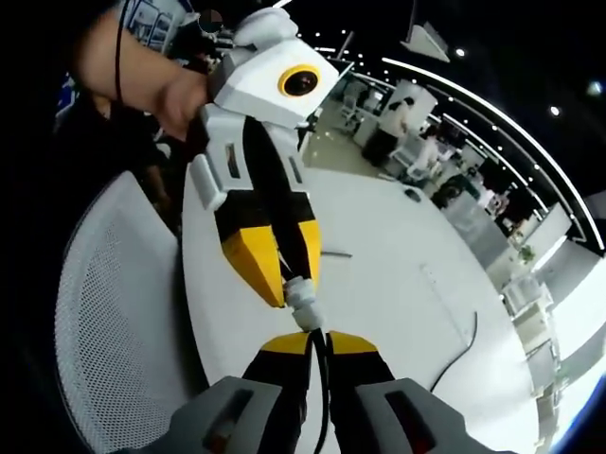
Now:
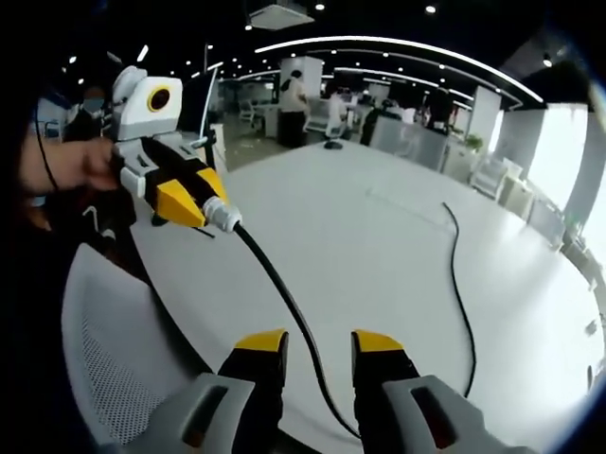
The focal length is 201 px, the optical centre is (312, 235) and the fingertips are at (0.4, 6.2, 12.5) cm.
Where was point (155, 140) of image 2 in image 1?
[264, 130]
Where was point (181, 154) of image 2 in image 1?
[289, 178]
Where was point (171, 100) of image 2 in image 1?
[313, 94]
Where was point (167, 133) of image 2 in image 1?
[283, 128]
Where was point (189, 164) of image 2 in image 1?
[294, 197]
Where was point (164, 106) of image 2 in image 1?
[300, 96]
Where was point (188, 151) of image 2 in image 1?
[298, 174]
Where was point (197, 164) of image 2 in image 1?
[303, 203]
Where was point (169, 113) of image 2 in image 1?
[302, 107]
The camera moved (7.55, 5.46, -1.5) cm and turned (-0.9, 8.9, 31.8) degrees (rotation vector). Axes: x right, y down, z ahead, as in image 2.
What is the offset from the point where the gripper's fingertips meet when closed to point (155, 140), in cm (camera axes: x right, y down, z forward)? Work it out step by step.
In image 1: (264, 130)
Lens distortion: too large to triangulate
Depth by eye ≈ 14.2 cm
Right of the camera ≈ -16.1 cm
Down from the camera ≈ -9.8 cm
Offset = (right, down, depth) - fingertips = (-16.1, -9.8, 14.2) - (0.4, 6.2, 12.5) = (-16.5, -16.0, 1.7) cm
Would the fingertips close on that exact spot? no
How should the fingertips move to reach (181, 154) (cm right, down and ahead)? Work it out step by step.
In image 1: (289, 178)
Lens distortion: too large to triangulate
Depth by eye ≈ 15.6 cm
Right of the camera ≈ -13.0 cm
Down from the camera ≈ -8.0 cm
Offset = (right, down, depth) - fingertips = (-13.0, -8.0, 15.6) - (0.4, 6.2, 12.5) = (-13.4, -14.2, 3.1) cm
Would the fingertips close on that exact spot? no
